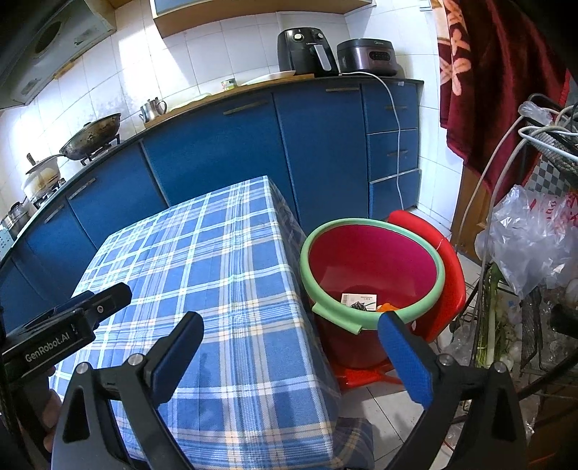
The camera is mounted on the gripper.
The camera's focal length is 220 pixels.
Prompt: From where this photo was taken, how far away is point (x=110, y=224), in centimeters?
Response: roughly 62.2 centimeters

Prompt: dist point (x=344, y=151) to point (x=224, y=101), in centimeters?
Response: roughly 51.8 centimeters

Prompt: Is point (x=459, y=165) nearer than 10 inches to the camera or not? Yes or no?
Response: no

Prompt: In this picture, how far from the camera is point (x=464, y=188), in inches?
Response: roughly 29.2 inches

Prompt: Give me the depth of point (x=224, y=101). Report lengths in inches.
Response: roughly 22.3 inches

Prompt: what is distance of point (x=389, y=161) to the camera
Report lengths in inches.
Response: roughly 37.2 inches

